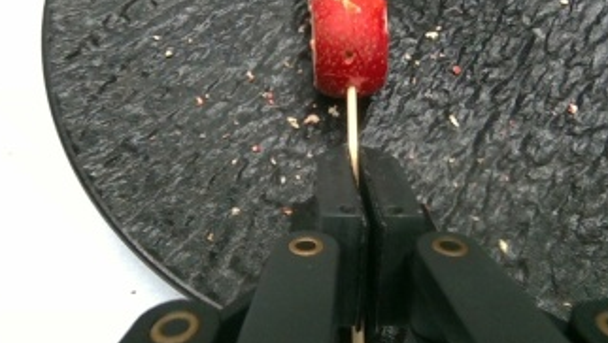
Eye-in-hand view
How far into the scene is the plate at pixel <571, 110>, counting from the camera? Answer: around 126 mm
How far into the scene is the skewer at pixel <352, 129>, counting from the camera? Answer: around 107 mm
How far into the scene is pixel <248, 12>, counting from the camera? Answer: around 133 mm
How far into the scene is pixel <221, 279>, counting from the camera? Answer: around 98 mm
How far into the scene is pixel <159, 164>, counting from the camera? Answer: around 109 mm
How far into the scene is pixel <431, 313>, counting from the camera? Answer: around 69 mm
